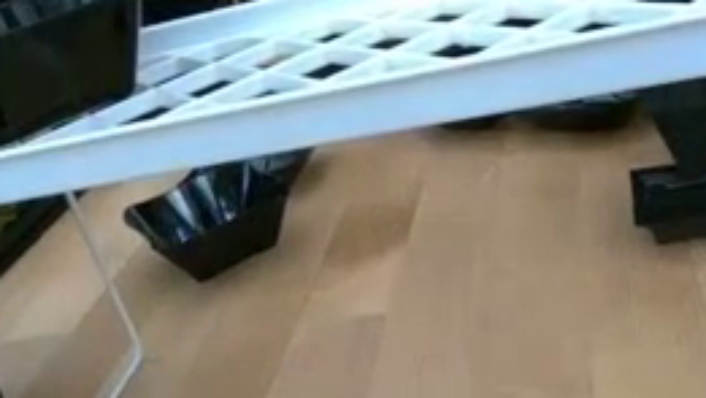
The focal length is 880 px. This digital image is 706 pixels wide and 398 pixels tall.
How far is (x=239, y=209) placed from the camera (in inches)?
20.11

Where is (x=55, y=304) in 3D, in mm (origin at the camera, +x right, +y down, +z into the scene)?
(-180, 64, 526)

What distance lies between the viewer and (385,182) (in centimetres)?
57.6

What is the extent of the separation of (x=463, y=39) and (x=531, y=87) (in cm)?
4.4

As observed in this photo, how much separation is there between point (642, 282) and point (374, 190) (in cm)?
21.3

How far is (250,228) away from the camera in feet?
1.653

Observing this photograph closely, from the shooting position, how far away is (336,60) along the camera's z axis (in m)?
0.277

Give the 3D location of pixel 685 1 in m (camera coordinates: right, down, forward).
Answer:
(0.090, -0.053, 0.246)

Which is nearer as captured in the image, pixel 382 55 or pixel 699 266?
pixel 382 55

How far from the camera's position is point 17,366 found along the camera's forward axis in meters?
0.463

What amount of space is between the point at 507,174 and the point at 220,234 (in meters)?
0.176

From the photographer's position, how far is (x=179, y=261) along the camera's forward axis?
0.491m

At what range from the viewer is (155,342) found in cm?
45.2

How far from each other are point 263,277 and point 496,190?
0.476ft

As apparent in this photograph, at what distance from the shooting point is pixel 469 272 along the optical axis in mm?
438

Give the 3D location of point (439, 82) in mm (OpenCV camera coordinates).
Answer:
(21, -27, 217)

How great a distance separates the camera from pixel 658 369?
33.2 cm

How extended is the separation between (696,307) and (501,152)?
0.741ft

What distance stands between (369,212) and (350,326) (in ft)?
0.423
